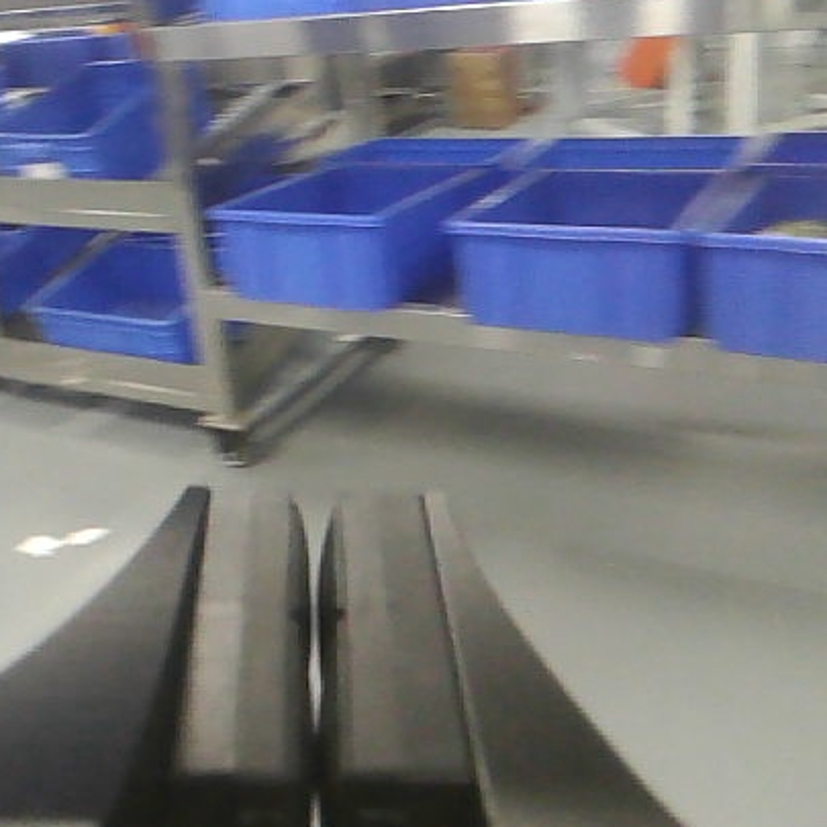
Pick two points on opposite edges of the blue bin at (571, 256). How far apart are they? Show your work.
Real span ≈ 34.0 cm
Edges: (456, 256), (689, 256)
Apparent span = 689 - 456 = 233 px
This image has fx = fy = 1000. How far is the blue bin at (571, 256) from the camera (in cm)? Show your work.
Distance = focal length * real span / apparent span = 1000 * 34.0 / 233 = 145.9 cm
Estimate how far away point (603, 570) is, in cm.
162.7
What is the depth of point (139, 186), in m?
1.954
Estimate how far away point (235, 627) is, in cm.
9.1
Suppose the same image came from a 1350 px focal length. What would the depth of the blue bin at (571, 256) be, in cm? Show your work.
Distance = focal length * real span / apparent span = 1350 * 34.0 / 233 = 197.0 cm
